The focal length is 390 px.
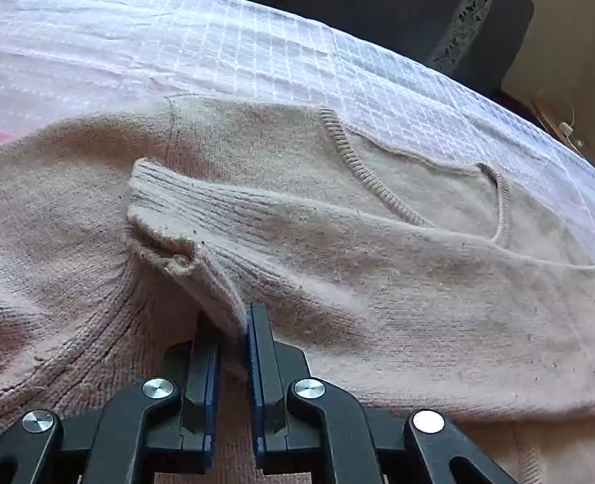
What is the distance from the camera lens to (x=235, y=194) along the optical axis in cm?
15.0

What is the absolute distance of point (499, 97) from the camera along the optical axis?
1.171 m

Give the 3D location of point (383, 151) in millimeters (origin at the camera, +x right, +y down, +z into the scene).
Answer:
(59, -59, 251)

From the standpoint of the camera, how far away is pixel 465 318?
0.549ft

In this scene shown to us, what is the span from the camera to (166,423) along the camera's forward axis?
0.070m

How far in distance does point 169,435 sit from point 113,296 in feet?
0.214

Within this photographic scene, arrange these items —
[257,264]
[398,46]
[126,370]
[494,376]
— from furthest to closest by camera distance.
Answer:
[398,46]
[494,376]
[257,264]
[126,370]

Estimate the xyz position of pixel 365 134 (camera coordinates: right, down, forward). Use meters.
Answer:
(0.046, -0.070, 0.249)

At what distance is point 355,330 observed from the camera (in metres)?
0.138

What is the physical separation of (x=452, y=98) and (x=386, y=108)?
150mm

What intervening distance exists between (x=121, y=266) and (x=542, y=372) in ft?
0.679

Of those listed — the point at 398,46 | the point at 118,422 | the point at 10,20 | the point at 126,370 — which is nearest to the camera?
the point at 118,422

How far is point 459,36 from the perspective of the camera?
106.1cm

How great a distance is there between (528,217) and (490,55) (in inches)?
44.49

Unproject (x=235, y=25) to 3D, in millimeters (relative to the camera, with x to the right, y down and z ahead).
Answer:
(-47, -184, 291)

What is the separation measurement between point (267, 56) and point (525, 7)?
1.297m

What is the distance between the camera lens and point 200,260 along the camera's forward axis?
101 millimetres

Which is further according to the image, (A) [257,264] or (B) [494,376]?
(B) [494,376]

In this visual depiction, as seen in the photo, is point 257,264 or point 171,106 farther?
point 171,106

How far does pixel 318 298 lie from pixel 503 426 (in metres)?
0.116

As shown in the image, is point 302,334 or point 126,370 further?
point 302,334

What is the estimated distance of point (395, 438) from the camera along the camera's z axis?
7.1 cm

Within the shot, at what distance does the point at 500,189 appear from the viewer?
29.0 centimetres
